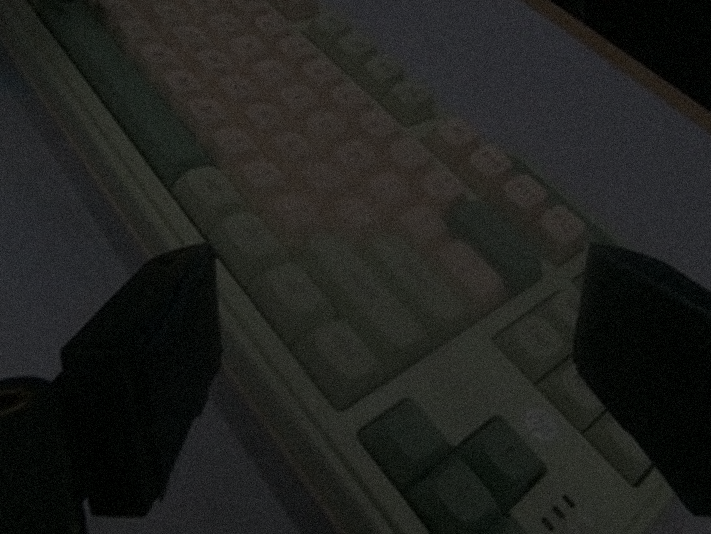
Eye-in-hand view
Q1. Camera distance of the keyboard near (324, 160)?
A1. approx. 0.215 meters

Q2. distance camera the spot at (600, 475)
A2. approx. 0.159 meters

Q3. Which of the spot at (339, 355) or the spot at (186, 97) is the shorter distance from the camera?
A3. the spot at (339, 355)

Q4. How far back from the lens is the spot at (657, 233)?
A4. approx. 0.297 meters

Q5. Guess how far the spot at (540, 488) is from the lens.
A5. approx. 0.152 meters

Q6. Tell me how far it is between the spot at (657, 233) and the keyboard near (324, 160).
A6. approx. 0.191 meters

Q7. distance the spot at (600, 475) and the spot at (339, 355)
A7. approx. 0.081 meters

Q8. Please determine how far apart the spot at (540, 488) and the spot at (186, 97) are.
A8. approx. 0.177 meters

